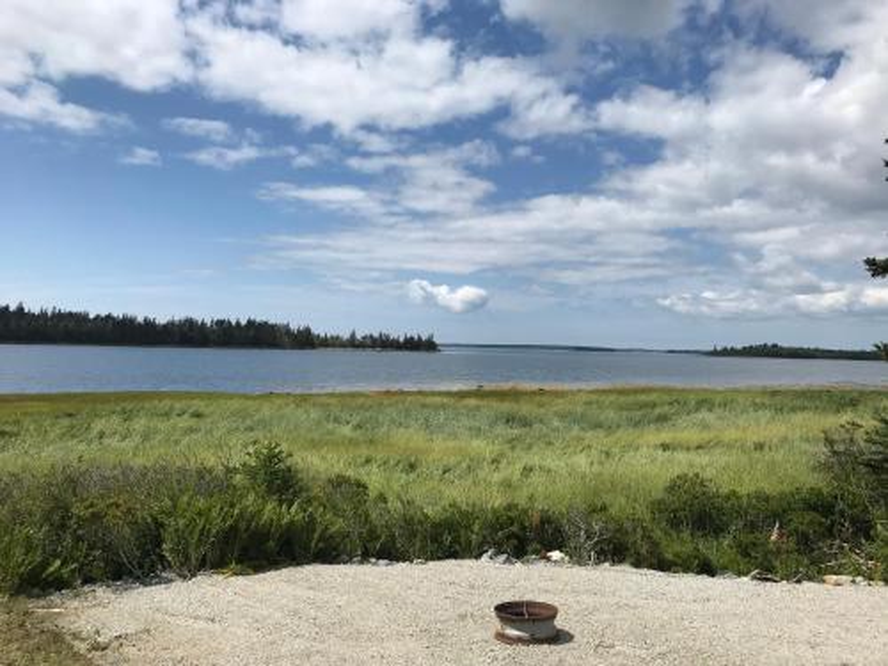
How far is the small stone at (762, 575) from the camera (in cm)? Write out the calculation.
Edge pixels: (748, 576), (779, 579)
True size ≈ 31.3 cm
Apparent size = √((779 - 748)² + (579 - 576)²) = 31 px
Focal length ≈ 860 px
Depth = focal length × true size / apparent size = 860 × 31.3 / 31 = 868.3 cm
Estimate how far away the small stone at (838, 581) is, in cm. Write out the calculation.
Edge pixels: (822, 580), (854, 580)
True size ≈ 30.2 cm
Apparent size = 854 - 822 = 32 px
Depth = focal length × true size / apparent size = 860 × 30.2 / 32 = 811.6 cm
